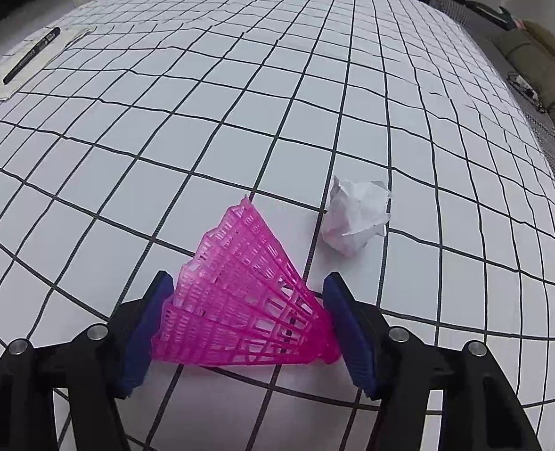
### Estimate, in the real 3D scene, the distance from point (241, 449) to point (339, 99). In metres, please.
0.239 metres.

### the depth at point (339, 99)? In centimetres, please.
21.6 centimetres.

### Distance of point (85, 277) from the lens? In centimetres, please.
12.1 centimetres.

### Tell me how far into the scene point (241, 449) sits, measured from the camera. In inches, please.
3.7 inches.

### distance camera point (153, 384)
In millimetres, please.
102 millimetres.

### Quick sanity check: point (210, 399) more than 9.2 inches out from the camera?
No.

